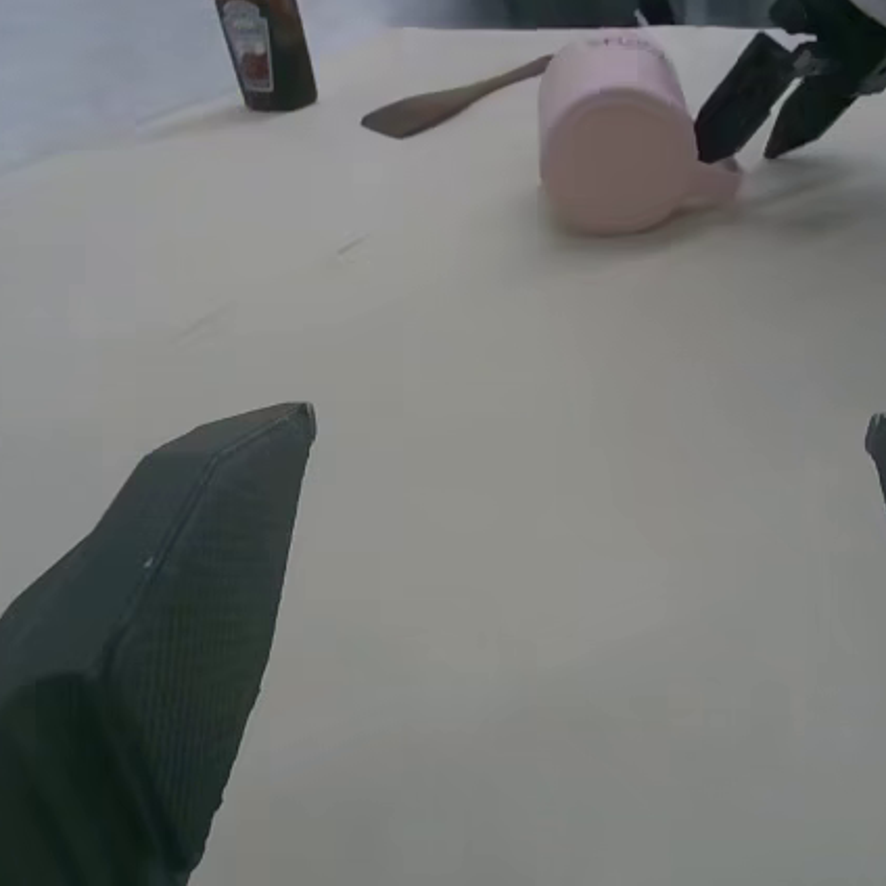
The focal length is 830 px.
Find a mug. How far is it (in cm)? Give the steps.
Location: (623, 166)
Edges: (591, 37), (657, 224)
Size in the image = sqrt((657 - 591)**2 + (224 - 37)**2) = 198 px
Actual size ~ 10.2 cm
Depth = focal length * actual size / size in the image = 830 * 10.2 / 198 = 42.8 cm
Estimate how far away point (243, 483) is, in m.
0.08
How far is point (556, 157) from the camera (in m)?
0.40
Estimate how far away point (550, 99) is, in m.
0.41
